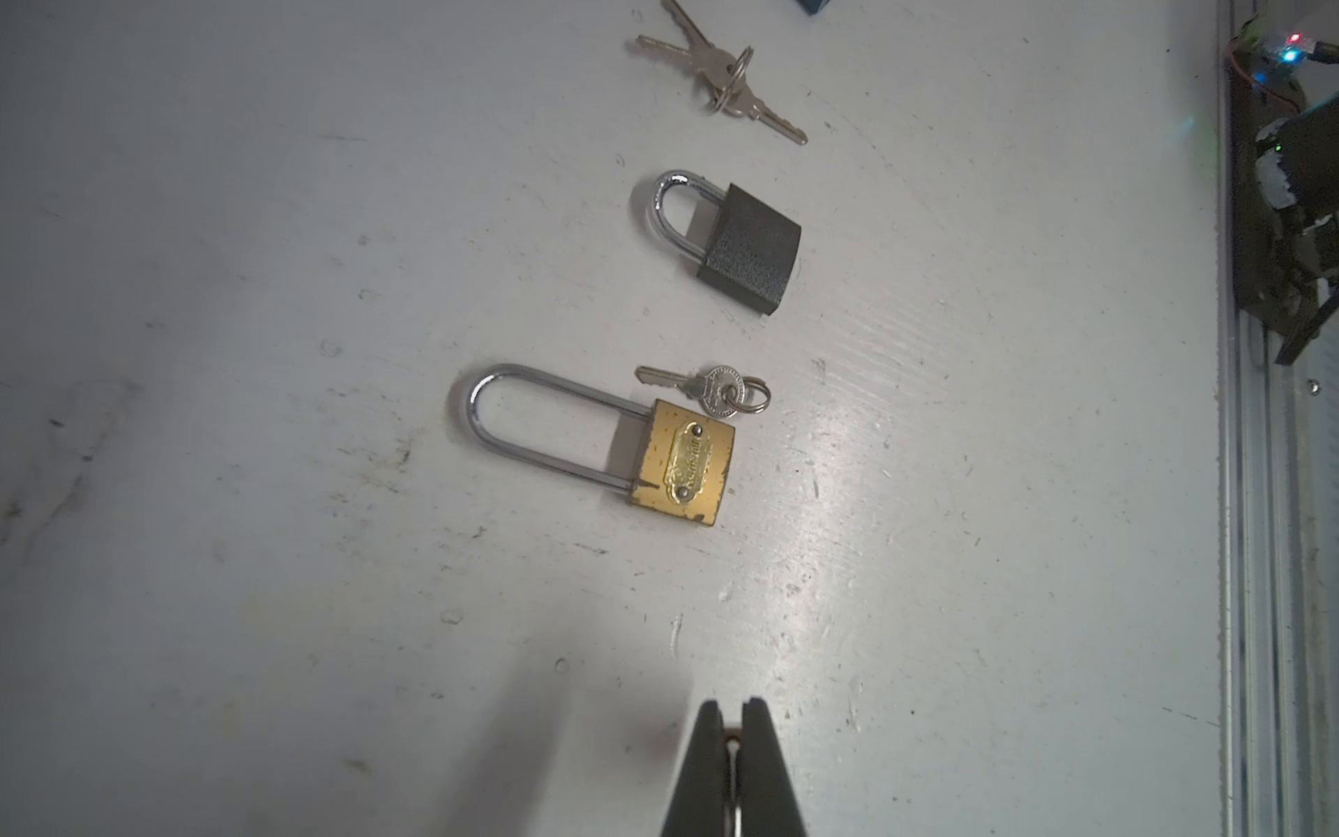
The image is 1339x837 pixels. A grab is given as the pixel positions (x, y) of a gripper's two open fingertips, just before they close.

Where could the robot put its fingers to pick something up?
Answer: [[691, 311], [739, 176]]

